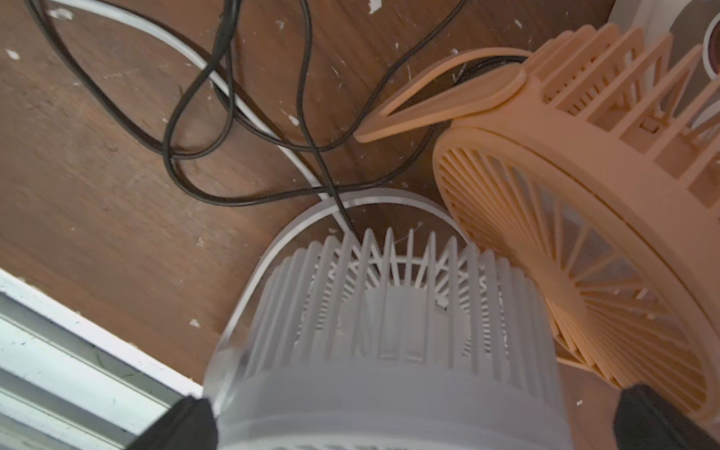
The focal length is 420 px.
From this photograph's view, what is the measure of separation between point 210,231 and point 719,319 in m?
0.20

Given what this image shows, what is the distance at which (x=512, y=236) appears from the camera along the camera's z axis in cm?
15.8

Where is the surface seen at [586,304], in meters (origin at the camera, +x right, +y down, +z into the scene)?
(0.081, 0.026, 0.147)

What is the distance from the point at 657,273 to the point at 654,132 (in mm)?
40

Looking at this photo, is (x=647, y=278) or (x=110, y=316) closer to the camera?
(x=647, y=278)

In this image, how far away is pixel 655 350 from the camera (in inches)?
5.13

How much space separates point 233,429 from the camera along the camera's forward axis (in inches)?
5.10

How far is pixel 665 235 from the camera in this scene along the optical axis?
10.1 centimetres

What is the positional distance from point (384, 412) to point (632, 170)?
89 mm

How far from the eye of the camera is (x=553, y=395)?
0.14 m

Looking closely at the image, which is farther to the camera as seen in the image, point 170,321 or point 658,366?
point 170,321

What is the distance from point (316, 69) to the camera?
7.63 inches

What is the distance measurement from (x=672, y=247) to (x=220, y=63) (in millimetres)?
179

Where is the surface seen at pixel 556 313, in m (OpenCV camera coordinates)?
(0.085, 0.035, 0.181)

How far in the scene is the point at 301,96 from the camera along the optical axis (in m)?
0.20

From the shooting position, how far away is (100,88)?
0.591 feet

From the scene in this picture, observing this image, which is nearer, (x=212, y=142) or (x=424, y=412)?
(x=424, y=412)
